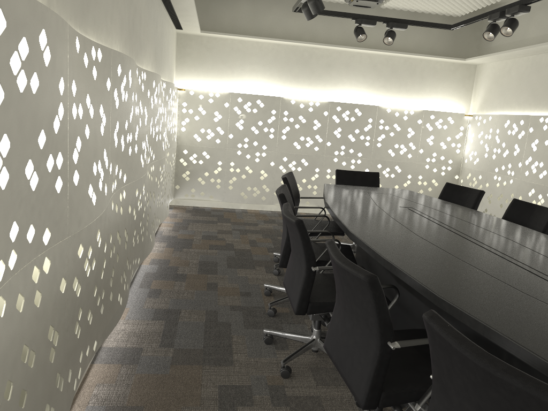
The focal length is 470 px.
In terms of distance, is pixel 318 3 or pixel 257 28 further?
pixel 257 28

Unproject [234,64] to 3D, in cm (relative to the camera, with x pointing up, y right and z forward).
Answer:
(167, -47, 561)

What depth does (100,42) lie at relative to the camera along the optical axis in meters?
2.03

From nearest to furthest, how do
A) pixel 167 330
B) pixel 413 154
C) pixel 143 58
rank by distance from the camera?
pixel 167 330
pixel 143 58
pixel 413 154

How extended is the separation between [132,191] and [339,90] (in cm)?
376

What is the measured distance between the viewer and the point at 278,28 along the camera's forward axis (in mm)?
5589

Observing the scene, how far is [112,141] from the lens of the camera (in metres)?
2.09

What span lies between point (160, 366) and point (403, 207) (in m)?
1.89

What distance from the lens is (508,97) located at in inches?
208

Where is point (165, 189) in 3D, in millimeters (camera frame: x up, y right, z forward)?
(152, -1047, 4563)

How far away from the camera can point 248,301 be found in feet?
10.1

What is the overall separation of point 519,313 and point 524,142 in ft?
12.9

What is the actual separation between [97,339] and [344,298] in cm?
114

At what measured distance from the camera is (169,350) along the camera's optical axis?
2370 mm

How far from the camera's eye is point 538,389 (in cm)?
87

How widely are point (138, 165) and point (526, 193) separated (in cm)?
386

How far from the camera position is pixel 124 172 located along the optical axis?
8.22 ft

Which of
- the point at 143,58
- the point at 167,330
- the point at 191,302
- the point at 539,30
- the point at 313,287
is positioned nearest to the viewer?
the point at 313,287

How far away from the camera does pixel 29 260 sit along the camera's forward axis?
126cm

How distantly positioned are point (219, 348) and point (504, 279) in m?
1.39

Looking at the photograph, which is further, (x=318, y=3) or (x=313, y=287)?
(x=318, y=3)

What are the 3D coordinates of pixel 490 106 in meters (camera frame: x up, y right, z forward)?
(1.17, 2.56, 5.61)

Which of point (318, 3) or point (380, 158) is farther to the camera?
point (380, 158)
